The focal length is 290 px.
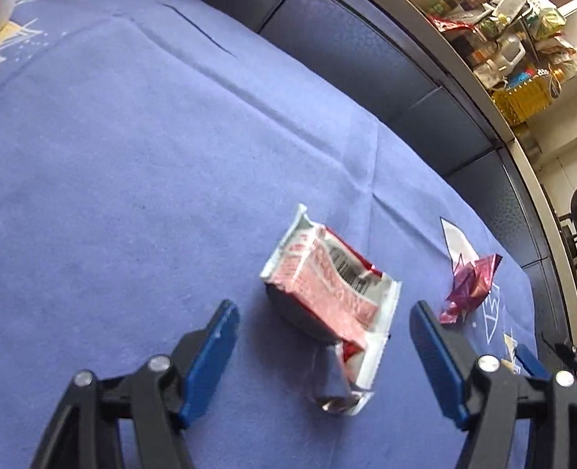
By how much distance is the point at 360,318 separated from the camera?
138mm

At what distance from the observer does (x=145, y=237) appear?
0.391 feet

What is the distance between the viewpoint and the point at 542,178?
93.3cm

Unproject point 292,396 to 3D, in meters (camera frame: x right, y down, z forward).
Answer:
(0.000, 0.080, 0.126)

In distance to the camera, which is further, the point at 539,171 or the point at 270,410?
the point at 539,171

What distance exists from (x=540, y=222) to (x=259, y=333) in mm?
842

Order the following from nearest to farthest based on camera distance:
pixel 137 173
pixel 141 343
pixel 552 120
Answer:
pixel 141 343 < pixel 137 173 < pixel 552 120

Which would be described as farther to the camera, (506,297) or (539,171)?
(539,171)

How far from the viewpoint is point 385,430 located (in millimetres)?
145

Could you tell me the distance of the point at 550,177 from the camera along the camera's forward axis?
89.5 centimetres

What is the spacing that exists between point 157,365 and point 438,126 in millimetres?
781

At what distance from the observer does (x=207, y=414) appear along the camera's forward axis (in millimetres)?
102

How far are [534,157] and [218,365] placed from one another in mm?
1389

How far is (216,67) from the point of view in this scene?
18.8 centimetres

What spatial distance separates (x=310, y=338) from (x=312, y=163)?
4.73 inches

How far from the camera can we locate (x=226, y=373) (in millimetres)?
115

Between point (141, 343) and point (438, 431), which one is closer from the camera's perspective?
point (141, 343)

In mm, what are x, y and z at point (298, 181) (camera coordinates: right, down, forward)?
(6, -35, 187)

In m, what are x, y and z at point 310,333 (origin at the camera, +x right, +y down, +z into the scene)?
(0.011, 0.050, 0.138)

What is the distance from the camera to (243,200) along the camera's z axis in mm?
157

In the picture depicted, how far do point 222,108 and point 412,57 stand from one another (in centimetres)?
47.4

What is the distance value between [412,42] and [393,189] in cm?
38.6

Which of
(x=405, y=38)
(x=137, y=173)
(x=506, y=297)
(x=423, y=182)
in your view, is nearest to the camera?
(x=137, y=173)
